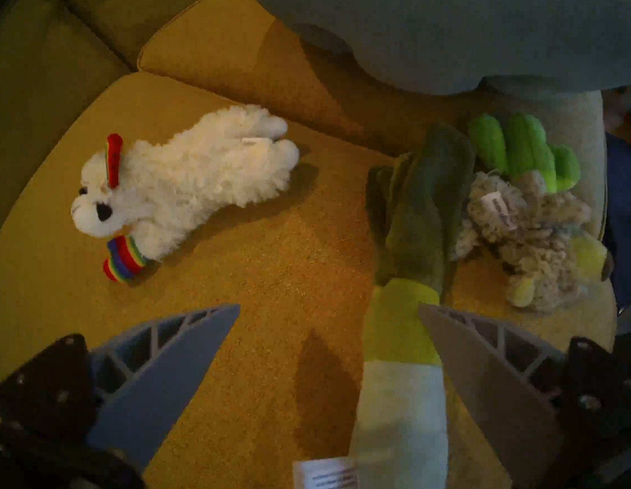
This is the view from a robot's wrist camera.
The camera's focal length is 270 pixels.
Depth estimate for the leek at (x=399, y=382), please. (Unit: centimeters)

11.0 cm from the camera.

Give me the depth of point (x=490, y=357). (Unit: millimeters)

Roughly 66 mm.

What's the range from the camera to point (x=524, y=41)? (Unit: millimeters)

Roughly 104 mm.

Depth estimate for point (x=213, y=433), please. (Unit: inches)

5.9 in or so.

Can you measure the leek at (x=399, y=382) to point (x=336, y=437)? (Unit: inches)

Approximately 2.4 in.

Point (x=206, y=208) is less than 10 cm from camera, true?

no

